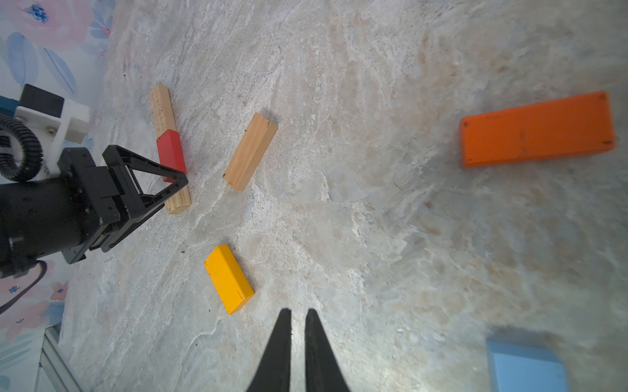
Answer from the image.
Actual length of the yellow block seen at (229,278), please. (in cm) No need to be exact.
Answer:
6cm
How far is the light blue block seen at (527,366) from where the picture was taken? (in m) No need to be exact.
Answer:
0.12m
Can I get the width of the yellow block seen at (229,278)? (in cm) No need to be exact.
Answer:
3cm
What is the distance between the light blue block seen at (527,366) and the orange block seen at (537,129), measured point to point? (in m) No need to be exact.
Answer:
0.12m
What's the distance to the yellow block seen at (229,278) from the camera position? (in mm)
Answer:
224mm
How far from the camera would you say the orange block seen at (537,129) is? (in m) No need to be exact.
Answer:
0.13m
